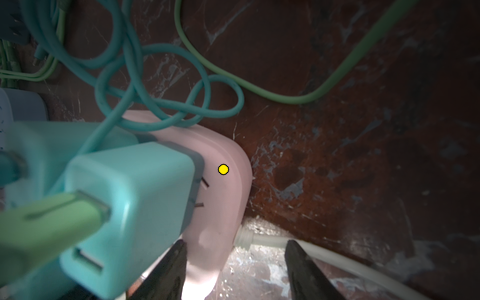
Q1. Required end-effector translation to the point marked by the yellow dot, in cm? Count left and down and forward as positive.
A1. +0.4, -4.2, +1.0

